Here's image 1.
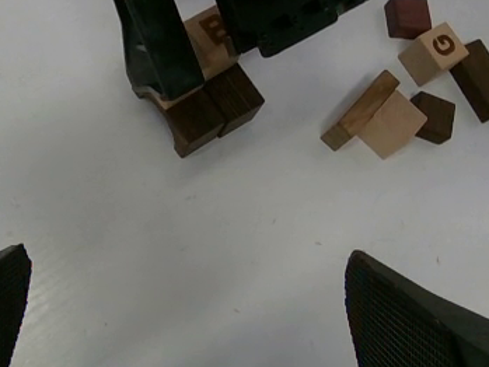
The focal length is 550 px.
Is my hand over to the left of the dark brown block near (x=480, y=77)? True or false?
true
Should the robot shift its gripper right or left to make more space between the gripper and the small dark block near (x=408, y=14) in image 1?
left
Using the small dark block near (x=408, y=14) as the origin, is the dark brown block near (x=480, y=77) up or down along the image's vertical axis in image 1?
down
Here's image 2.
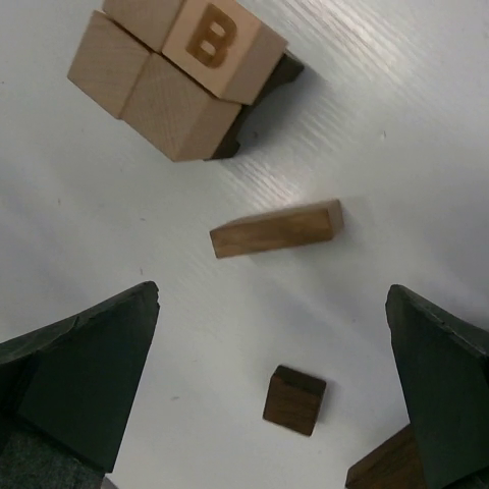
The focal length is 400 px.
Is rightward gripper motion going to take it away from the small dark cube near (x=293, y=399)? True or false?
false
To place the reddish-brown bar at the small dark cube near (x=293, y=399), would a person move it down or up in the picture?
down
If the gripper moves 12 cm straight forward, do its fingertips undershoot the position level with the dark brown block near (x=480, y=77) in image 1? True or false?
true
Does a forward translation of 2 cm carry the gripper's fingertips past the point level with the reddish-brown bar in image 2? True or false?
false
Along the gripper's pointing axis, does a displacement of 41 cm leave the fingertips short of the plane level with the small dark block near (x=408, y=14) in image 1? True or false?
false
